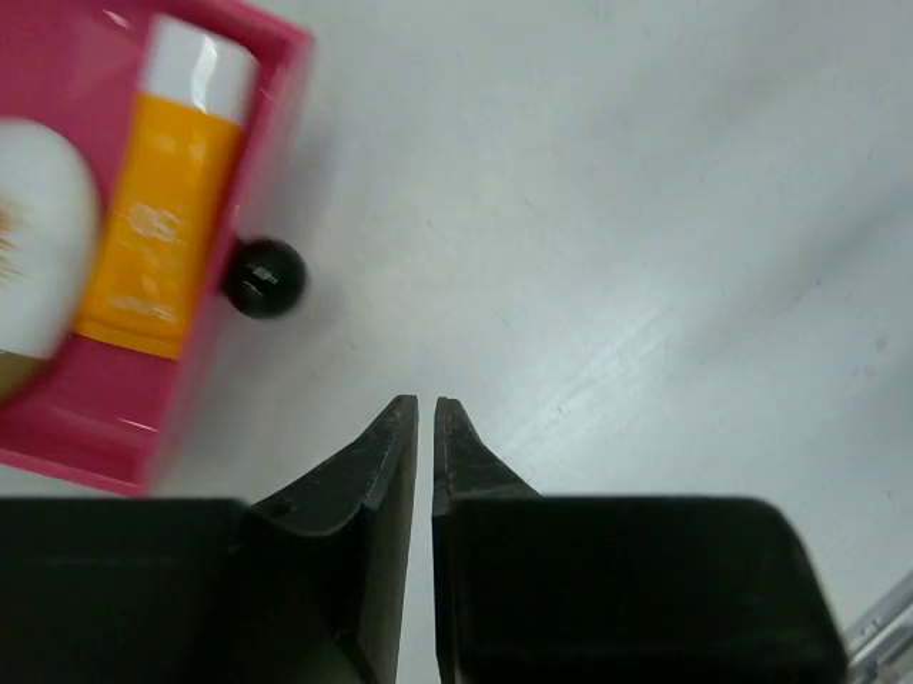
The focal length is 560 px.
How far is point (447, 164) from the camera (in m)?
0.266
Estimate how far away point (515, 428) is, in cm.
27.6
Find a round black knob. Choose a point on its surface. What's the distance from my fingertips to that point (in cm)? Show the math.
Where the fingertips would meet: at (425, 410), depth: about 14.9 cm
Round black knob: at (264, 285), depth: about 20.6 cm
Forward = object depth - fingertip depth = 20.6 - 14.9 = 5.7 cm
Right of the fingertips: about -6.1 cm
Down from the fingertips: about -3.9 cm
Distance = sqrt(forward^2 + right^2 + down^2) = sqrt(5.7^2 + (-6.1)^2 + (-3.9)^2) = 9.2 cm
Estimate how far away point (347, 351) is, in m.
0.268
